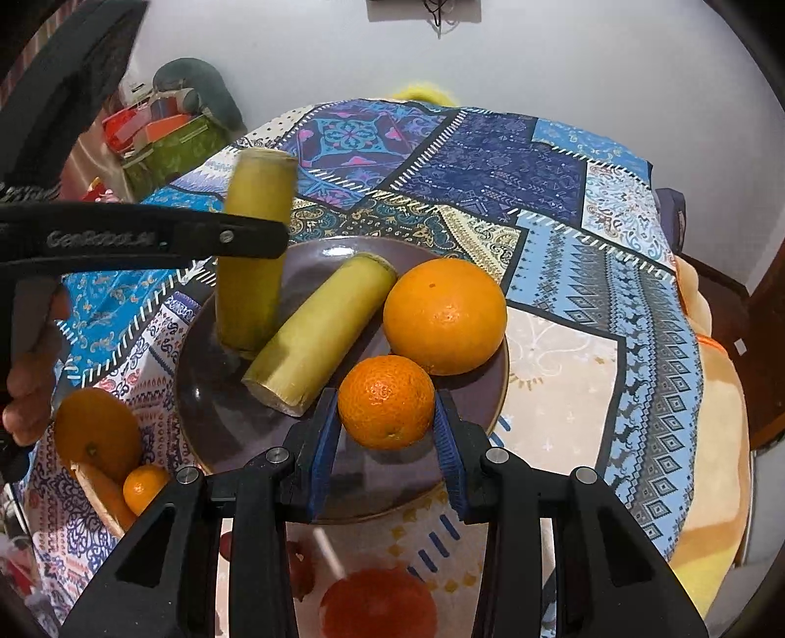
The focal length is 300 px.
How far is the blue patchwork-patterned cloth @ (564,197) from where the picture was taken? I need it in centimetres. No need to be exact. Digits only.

27

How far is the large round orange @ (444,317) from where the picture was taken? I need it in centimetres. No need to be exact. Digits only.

13

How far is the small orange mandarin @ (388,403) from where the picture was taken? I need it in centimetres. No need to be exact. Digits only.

10

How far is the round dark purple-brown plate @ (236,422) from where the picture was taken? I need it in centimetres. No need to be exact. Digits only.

15

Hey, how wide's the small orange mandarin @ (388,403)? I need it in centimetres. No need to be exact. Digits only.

4

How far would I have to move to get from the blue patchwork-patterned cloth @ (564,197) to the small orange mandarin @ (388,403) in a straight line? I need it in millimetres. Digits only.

309

